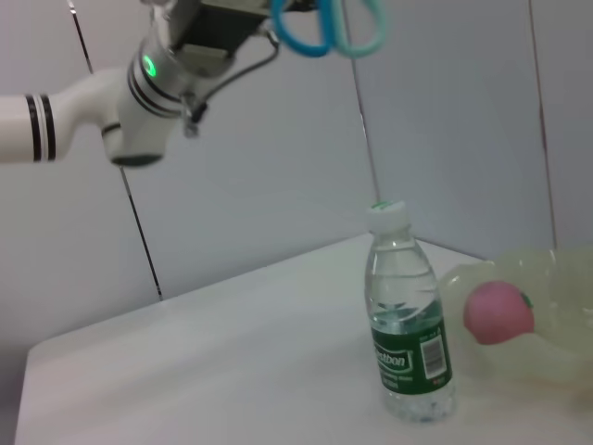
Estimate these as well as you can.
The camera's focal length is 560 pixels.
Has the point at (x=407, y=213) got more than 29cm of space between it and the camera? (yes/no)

yes

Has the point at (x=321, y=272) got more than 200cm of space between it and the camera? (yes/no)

no

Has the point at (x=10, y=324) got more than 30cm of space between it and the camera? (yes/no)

yes

